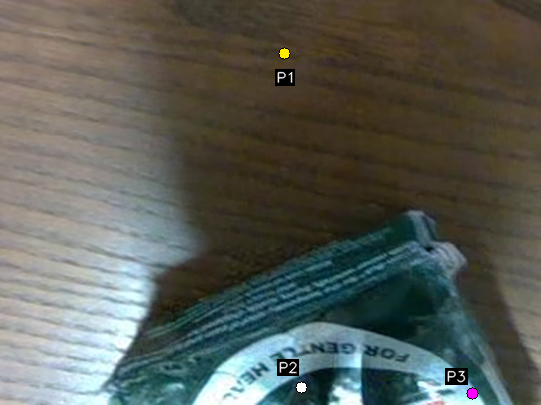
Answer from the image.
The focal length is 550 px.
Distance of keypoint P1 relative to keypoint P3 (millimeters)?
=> 70 millimeters.
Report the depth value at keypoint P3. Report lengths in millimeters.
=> 92 millimeters.
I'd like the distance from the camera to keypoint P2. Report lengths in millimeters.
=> 90 millimeters.
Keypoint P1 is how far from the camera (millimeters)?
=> 103 millimeters.
